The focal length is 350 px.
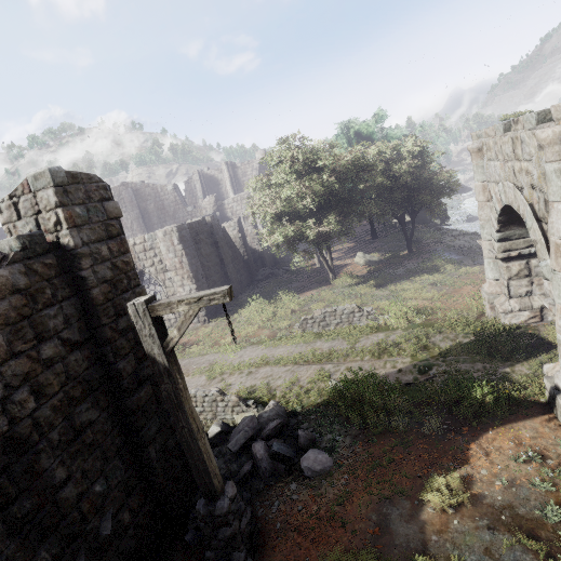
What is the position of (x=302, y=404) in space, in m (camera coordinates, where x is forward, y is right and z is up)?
(9.87, 0.62, -3.50)

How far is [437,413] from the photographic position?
8.07 meters

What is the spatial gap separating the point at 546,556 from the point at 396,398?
4.09 metres

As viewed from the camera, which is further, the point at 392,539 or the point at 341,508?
the point at 341,508

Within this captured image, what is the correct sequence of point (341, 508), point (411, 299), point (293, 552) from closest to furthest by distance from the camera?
point (293, 552)
point (341, 508)
point (411, 299)

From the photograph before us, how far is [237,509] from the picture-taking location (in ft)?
19.8

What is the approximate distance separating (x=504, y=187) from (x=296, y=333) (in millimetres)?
9277

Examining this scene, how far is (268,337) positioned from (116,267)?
983 cm

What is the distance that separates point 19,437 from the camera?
481 cm

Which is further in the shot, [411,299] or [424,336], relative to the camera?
[411,299]

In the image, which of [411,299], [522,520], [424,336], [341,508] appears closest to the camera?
[522,520]

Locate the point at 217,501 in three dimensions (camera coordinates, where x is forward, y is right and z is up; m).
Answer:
(5.82, -1.03, -3.63)

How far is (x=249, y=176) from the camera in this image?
46.6 metres

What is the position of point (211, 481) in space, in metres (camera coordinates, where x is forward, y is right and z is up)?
(5.74, -1.12, -3.27)

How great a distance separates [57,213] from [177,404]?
375 centimetres

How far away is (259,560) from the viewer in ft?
19.5

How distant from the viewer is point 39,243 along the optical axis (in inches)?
219

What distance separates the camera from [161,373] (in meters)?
5.28

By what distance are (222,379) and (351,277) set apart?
1189 centimetres

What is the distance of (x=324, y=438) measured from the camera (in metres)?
8.38

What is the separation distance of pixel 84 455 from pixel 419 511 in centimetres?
562

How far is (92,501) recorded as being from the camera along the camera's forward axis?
5714mm

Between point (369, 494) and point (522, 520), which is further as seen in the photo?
point (369, 494)
